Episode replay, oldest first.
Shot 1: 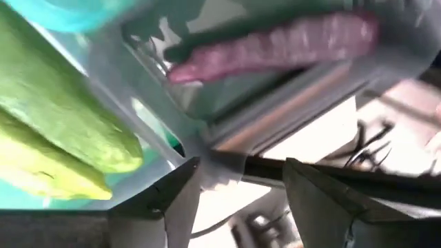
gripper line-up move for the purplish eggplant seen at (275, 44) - Right 2.9 cm / up 5.6 cm.
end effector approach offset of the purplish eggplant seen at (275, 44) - 7.9 cm.
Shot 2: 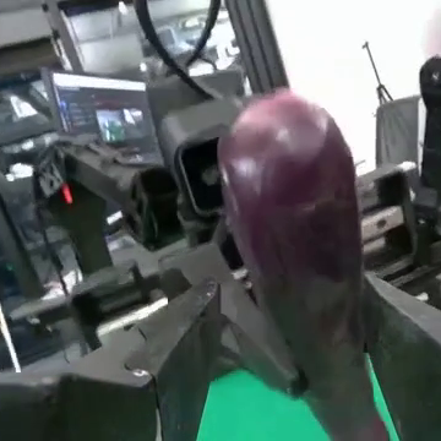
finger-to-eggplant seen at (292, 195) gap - 2.8 cm.
